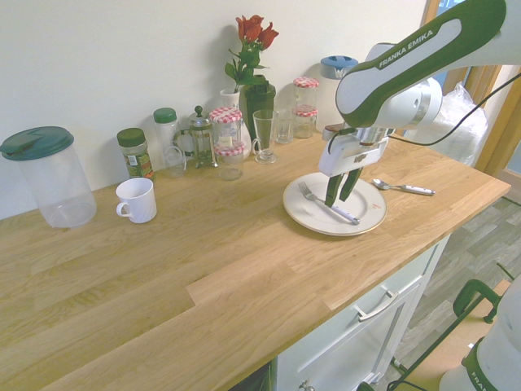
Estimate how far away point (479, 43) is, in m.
0.351
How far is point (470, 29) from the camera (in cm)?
35.0
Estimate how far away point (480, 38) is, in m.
0.347
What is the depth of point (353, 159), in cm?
67.0
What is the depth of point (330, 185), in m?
0.716
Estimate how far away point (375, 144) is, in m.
0.706
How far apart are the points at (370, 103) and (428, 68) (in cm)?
9.2
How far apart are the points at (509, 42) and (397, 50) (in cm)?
12.4
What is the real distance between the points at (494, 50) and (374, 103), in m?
0.151
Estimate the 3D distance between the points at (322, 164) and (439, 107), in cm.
21.9
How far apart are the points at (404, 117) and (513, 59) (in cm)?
16.3
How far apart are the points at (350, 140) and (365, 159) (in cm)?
9.4
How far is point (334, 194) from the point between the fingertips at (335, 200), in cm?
4.7
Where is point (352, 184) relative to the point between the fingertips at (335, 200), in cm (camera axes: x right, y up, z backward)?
3.7, 3.8, 1.4
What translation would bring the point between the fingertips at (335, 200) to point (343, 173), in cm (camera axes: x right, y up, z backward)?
0.1, 5.9, 6.9
